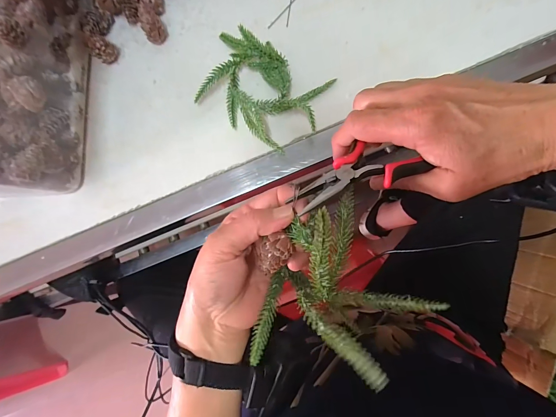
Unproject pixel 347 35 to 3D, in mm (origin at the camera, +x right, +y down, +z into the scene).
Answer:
(73, -182, 311)

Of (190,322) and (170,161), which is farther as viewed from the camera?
(170,161)

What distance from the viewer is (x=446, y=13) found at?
302 millimetres

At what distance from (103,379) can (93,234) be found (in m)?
1.165

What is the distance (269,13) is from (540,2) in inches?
10.73

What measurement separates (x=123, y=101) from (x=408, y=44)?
31.0 centimetres

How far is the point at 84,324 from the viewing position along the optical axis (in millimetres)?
1126

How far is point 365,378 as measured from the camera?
172 millimetres

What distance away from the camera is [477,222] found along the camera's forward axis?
43.1 cm

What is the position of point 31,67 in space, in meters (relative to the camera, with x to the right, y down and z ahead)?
(-0.220, -0.126, 0.264)

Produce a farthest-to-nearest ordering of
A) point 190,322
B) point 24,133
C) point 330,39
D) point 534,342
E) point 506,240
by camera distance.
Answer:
point 534,342, point 506,240, point 330,39, point 24,133, point 190,322

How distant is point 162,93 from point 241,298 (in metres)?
0.242

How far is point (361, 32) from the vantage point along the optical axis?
31.0 cm

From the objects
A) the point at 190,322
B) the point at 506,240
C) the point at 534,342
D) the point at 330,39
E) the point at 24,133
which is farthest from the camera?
the point at 534,342

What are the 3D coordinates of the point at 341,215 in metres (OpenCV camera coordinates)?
(0.042, 0.005, 0.195)

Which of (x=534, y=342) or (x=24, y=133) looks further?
(x=534, y=342)

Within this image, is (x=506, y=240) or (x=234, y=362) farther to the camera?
(x=506, y=240)

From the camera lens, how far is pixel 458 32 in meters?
0.299

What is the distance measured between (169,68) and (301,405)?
0.357 m

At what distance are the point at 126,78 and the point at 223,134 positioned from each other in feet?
0.437

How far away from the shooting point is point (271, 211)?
197 millimetres

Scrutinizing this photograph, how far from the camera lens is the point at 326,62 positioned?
0.309 metres

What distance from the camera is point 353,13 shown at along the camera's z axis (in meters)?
0.314
